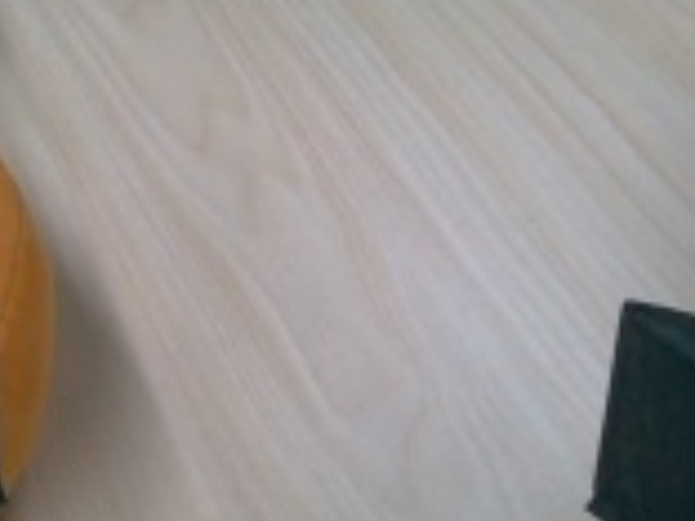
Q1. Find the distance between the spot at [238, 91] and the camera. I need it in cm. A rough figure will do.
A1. 35 cm

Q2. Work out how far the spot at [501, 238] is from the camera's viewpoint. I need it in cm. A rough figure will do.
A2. 32 cm

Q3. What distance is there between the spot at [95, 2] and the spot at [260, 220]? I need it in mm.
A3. 135 mm

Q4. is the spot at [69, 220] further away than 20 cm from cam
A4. yep

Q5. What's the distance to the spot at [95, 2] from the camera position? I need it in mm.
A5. 384 mm

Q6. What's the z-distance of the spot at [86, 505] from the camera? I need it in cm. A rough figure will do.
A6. 25 cm

